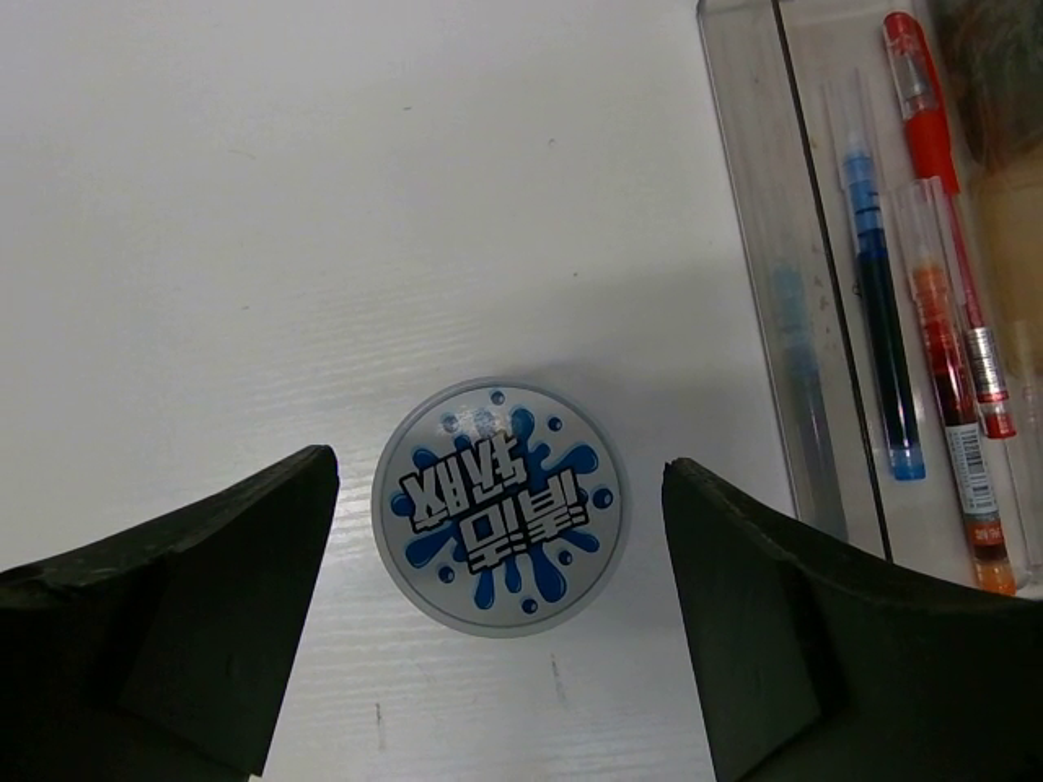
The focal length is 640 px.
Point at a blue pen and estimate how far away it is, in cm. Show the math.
Position in the image: (877, 310)
Edge pixels: (844, 84), (914, 480)
Apparent span = sqrt((914 - 844)^2 + (480 - 84)^2) = 402 px
Actual span ≈ 14.2 cm
Depth = focal length * actual span / apparent span = 640 * 14.2 / 402 = 22.6 cm
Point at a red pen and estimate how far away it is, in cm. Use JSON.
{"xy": [950, 228], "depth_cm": 21.7}
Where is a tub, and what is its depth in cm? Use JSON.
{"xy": [499, 507], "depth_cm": 15.7}
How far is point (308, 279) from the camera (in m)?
0.23
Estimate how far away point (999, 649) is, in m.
0.05
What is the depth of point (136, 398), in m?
0.23
